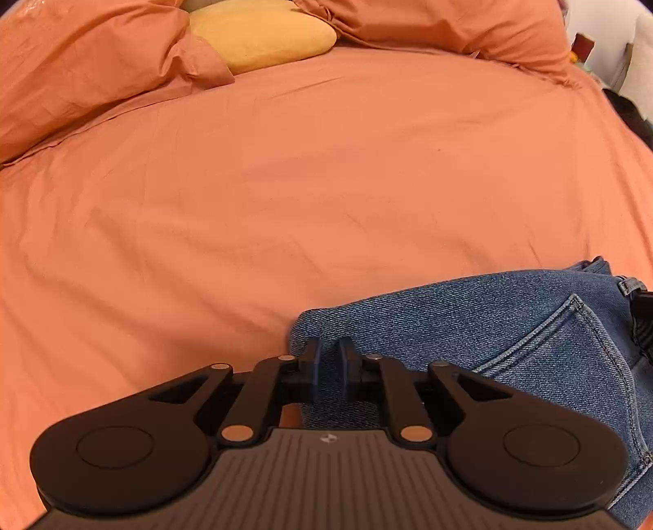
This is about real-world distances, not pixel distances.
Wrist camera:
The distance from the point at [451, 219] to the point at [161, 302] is 8.5 in.
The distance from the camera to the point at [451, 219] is 8.4 in.
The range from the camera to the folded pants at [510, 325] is 5.8 in.
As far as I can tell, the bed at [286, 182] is 8.8 in from the camera.
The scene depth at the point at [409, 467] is 1.9 in.
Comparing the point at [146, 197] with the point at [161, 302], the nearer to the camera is the point at [161, 302].
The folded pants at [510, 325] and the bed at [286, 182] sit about 7.3 in from each other.
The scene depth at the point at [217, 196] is 8.5 in.
